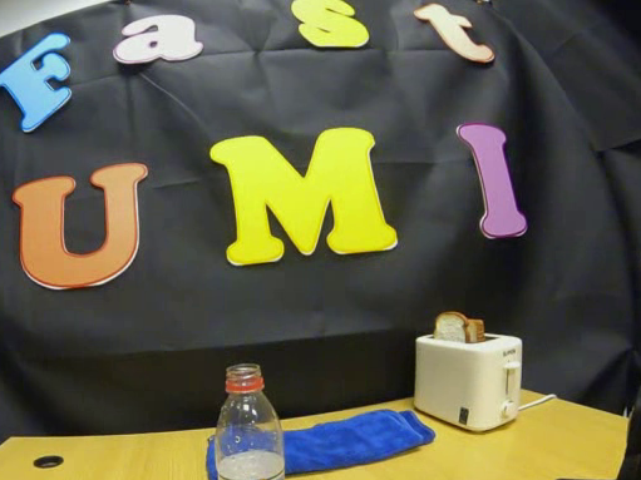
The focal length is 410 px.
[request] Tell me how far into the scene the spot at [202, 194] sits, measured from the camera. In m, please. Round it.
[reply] 0.72 m
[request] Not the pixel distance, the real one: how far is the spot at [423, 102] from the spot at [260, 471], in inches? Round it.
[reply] 36 in
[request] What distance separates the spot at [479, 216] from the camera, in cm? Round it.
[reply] 83 cm
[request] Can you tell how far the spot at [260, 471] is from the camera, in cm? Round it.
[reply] 24 cm
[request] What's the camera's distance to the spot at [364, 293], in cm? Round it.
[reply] 73 cm
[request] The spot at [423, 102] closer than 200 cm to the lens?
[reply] Yes
